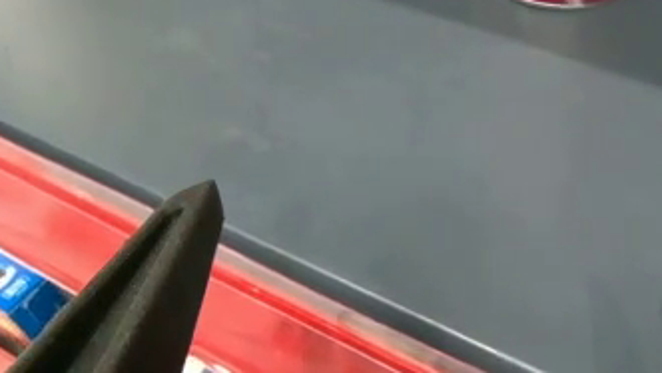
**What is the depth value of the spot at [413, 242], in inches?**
8.7 inches

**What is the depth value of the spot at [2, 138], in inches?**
11.1 inches

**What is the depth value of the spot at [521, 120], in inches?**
10.1 inches

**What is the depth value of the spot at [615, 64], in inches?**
10.9 inches

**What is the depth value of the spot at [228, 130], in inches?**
10.6 inches

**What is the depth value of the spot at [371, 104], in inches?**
10.7 inches

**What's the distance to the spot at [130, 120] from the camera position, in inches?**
11.0 inches

